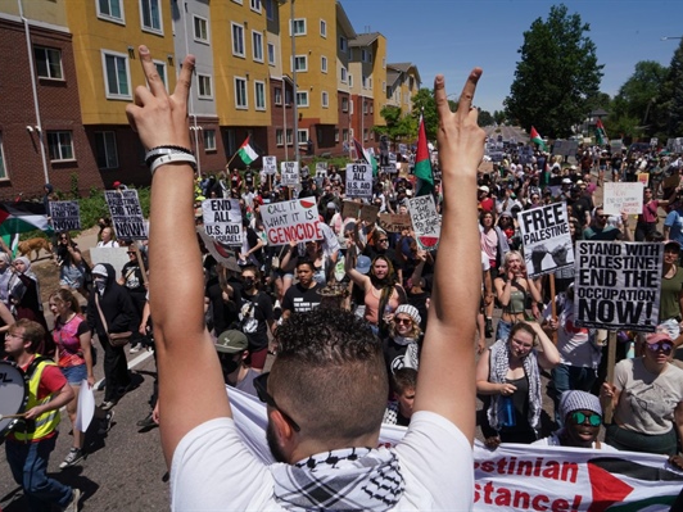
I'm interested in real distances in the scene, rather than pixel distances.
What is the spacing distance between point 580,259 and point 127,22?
24.3 metres

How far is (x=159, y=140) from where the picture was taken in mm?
1202

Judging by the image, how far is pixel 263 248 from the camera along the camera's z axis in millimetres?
11314

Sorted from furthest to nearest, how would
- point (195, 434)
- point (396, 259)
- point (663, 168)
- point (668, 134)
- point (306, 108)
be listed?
1. point (668, 134)
2. point (306, 108)
3. point (663, 168)
4. point (396, 259)
5. point (195, 434)

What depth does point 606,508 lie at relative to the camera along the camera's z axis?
10.7ft

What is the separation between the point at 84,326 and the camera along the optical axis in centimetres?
592

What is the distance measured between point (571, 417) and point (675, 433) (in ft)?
4.15

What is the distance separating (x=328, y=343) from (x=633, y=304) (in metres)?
4.53

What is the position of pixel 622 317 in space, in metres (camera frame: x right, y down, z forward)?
(2.59, 0.57, 4.83)

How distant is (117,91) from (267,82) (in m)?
15.2

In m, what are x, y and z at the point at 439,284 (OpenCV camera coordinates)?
(0.25, 0.07, 1.31)

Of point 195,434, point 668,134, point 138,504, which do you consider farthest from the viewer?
point 668,134

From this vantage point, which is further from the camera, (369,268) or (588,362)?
(369,268)

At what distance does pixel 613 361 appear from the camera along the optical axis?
4516mm

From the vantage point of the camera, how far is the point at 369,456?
1.03m

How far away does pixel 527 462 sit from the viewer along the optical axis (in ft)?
11.3

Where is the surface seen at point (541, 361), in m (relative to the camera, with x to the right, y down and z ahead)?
(1.98, 1.04, 5.18)

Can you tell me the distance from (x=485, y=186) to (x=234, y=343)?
1082 centimetres

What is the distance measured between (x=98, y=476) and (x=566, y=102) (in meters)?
61.1

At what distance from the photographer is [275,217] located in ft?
28.8

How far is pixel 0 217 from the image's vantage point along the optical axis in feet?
27.6

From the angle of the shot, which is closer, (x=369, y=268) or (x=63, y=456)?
(x=63, y=456)

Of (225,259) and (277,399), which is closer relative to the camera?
(277,399)
